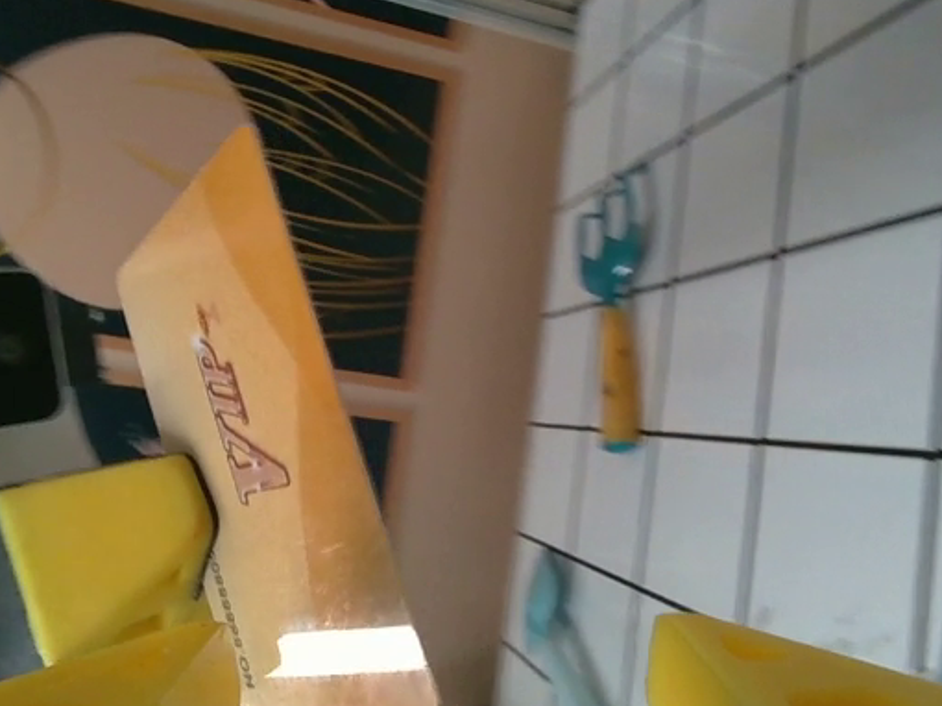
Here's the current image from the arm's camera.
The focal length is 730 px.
The horizontal offset in the image from the tool tip to the yellowish card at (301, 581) is 2.0 cm left.
The forward offset of the yellowish card from the gripper's fingertips along the tool axis is 1.6 cm.
